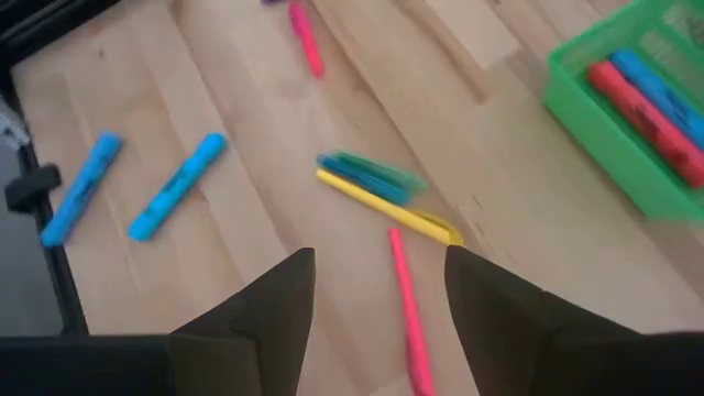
Q: Looking at the fingertips, which is closer: the yellow marker seen at <404, 216> or the blue marker seen at <150, 219>?
A: The yellow marker
Q: find the forward offset of the pink marker seen at <416, 353> from the fingertips along the approach axis
A: About 114 millimetres
Q: Give the distance from the end effector fingertips to the green basket seen at <656, 26>.
A: About 320 millimetres
Q: Is the pink marker seen at <416, 353> on the left or right of the gripper as seen in the photo?
A: Right
Q: In the gripper's camera frame: up or down to point at the pink marker seen at <416, 353>?
A: Down
